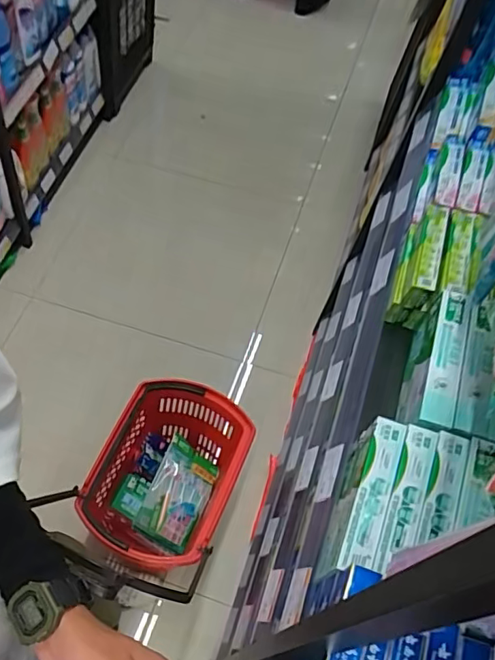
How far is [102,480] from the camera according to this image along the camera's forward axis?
47.08 inches

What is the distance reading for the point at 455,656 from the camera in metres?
0.565

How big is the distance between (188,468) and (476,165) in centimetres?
83.5

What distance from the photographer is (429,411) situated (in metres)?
0.760

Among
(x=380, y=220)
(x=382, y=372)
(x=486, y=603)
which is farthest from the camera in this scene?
(x=380, y=220)

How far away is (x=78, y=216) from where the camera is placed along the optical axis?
2.100 metres

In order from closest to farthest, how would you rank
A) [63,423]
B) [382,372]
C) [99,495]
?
[382,372] → [99,495] → [63,423]

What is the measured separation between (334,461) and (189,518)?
60.4 centimetres

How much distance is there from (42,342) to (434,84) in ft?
4.266

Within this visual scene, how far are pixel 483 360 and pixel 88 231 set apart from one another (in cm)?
162.7

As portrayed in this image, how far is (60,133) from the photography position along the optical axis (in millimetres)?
2079

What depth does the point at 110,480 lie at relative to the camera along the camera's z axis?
122.6cm

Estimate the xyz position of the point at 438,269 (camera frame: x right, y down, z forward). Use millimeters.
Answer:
(277, -67, 946)

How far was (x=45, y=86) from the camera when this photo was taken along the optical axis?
6.336ft

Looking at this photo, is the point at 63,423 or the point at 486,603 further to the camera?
the point at 63,423

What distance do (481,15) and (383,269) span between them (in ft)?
1.903

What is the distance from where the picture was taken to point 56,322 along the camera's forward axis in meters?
1.840

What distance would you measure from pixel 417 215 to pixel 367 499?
58.6 cm

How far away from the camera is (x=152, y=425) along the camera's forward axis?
1.379m

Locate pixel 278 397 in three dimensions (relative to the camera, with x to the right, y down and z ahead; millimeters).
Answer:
(86, 248, 1790)

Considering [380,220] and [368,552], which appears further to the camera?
[380,220]

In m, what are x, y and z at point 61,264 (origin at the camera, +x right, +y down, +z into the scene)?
(-0.700, -0.218, 1.971)
